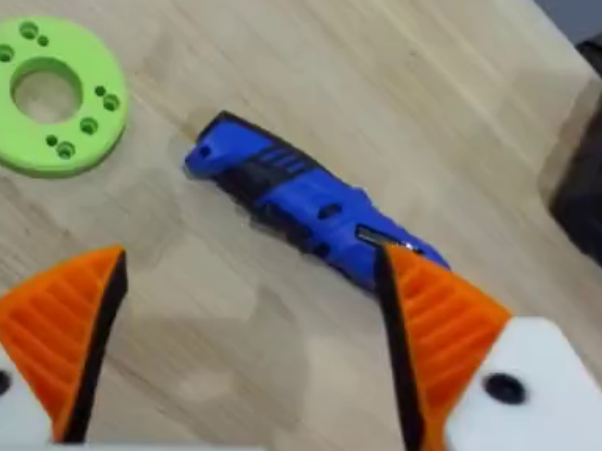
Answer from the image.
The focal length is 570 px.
* **measured depth of the spot at (135, 442):** 12 inches
* **camera range to the spot at (505, 11):** 20 inches
* **camera depth of the spot at (403, 44):** 18 inches
* **less depth (the spot at (414, 72) vs the spot at (217, 185)):** The spot at (217, 185)
* **the spot at (149, 335) z distance from camera:** 13 inches
* **est. distance the spot at (414, 72) to the spot at (505, 11):** 5 inches
